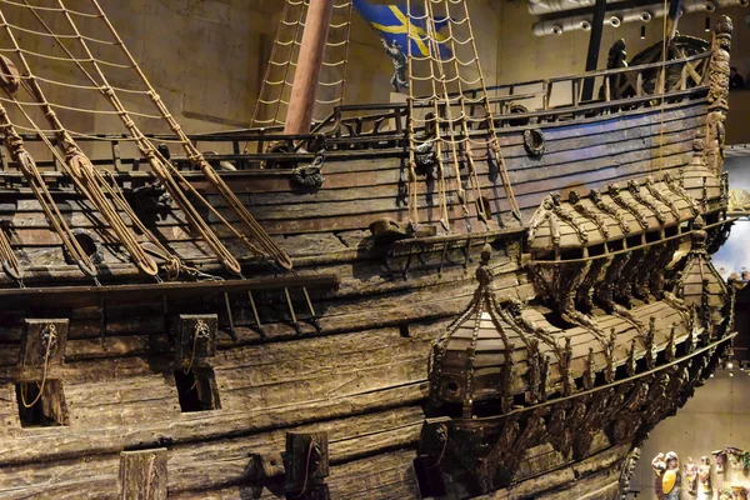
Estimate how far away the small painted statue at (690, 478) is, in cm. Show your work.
Edge pixels: (689, 457), (689, 495)
Real size: about 35.9 cm
Size in the image = 495 - 457 = 38 px
Focal length: about 1030 px
Depth = focal length * real size / size in the image = 1030 * 35.9 / 38 = 973.1 cm
